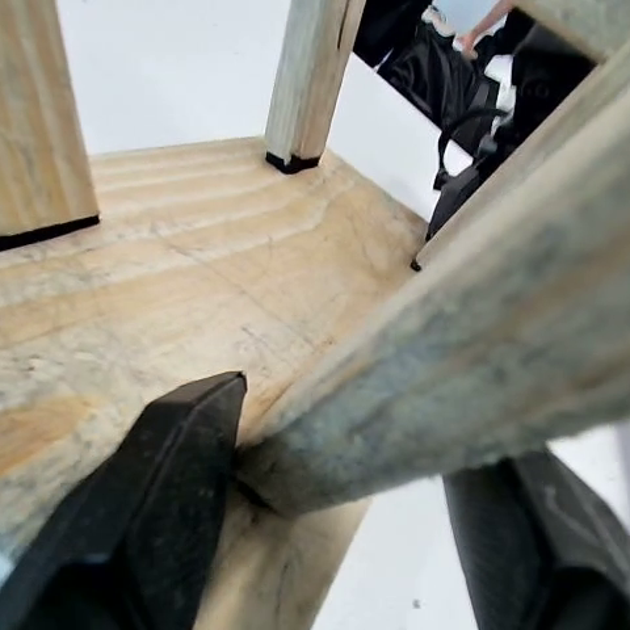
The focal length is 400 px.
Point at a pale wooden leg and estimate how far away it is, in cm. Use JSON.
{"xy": [322, 26], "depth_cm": 17.9}
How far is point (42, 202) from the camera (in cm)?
10.8
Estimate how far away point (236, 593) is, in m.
0.084
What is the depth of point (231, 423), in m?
0.080
